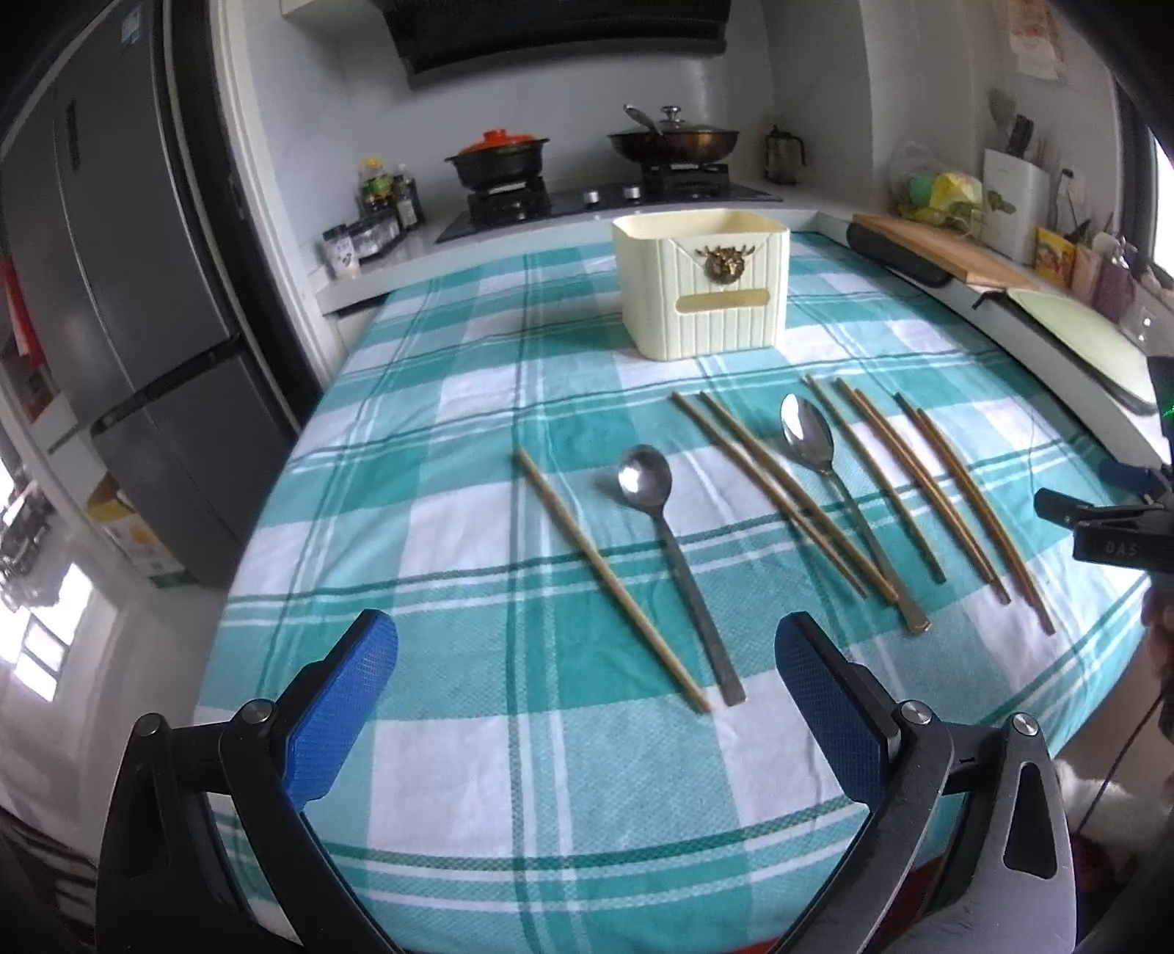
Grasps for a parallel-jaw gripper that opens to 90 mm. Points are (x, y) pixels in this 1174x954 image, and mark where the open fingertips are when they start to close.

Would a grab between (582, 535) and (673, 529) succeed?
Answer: No

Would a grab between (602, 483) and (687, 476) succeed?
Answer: Yes

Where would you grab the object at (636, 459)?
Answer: [[604, 483], [686, 478]]

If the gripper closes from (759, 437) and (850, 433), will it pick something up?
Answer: Yes

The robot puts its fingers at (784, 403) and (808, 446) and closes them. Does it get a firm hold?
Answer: No

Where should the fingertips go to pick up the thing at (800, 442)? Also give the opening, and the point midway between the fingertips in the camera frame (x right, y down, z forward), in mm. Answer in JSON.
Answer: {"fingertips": [[771, 440], [836, 429]], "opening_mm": 59, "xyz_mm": [170, -39, 316]}

